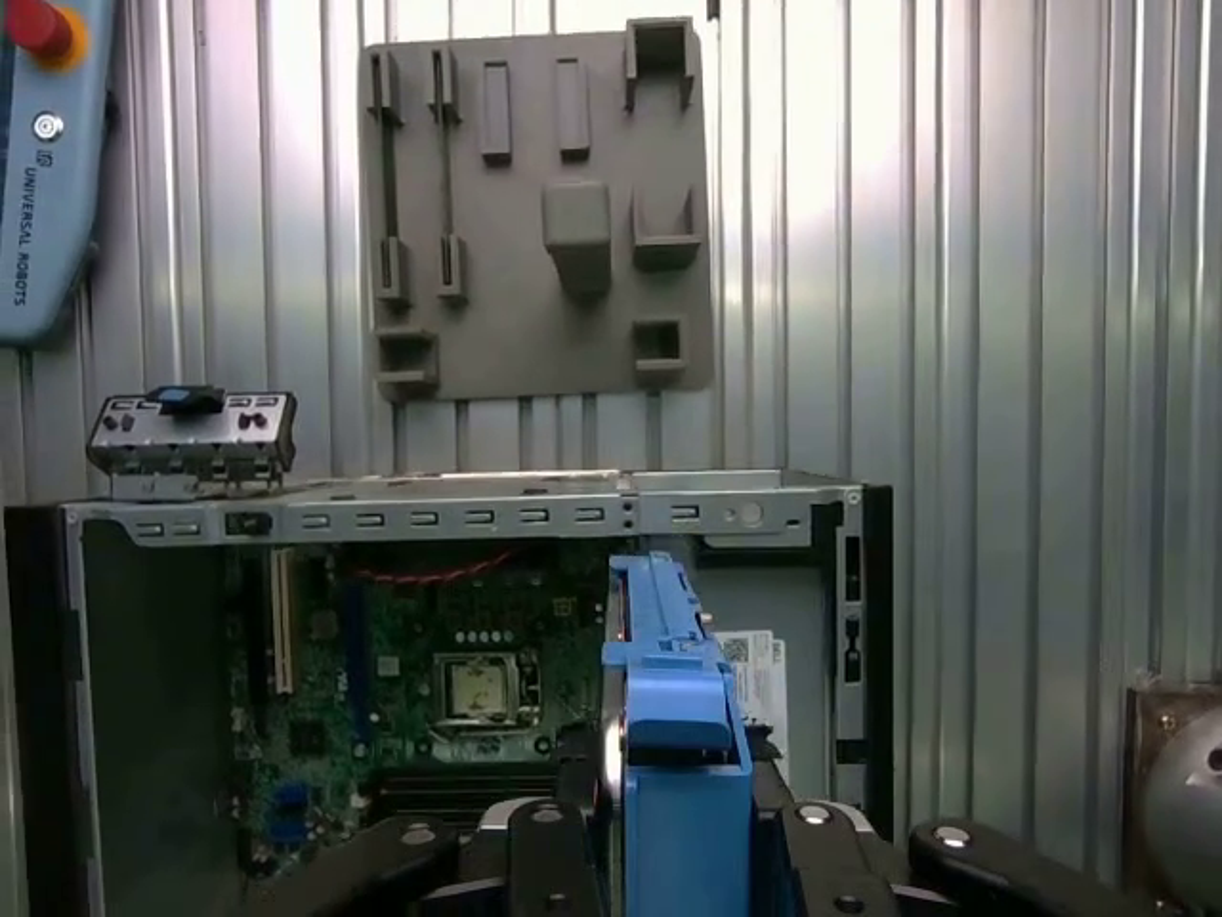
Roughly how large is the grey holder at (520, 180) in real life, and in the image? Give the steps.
Physical size ≈ 21.5 cm
Edges: (527, 37), (545, 392)
Size in pixels = √((545 − 527)² + (392 − 37)²) = 355 px
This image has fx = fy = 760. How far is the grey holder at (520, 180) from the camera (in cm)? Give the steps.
Depth = focal length × physical size ÷ size in pixels = 760 × 21.5 ÷ 355 = 46.0 cm
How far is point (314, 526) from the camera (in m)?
0.302
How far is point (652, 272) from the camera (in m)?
0.461
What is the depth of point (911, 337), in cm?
46.7
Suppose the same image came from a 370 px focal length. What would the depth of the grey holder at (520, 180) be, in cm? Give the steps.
Depth = focal length × physical size ÷ size in pixels = 370 × 21.5 ÷ 355 = 22.4 cm
